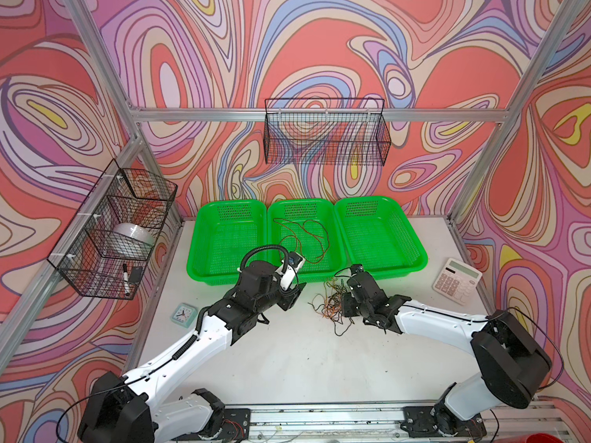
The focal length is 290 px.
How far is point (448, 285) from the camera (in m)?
1.009
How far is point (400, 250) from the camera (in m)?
1.109
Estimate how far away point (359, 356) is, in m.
0.862
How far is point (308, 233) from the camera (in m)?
1.184
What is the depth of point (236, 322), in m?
0.555
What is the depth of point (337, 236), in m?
1.057
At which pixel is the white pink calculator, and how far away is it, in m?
(452, 282), 1.018 m
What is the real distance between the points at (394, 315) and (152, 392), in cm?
47.2
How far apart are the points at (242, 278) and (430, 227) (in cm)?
95.7
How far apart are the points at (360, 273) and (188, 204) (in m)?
0.826
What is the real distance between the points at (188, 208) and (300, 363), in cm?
79.4
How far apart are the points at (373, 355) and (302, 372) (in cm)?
21.8
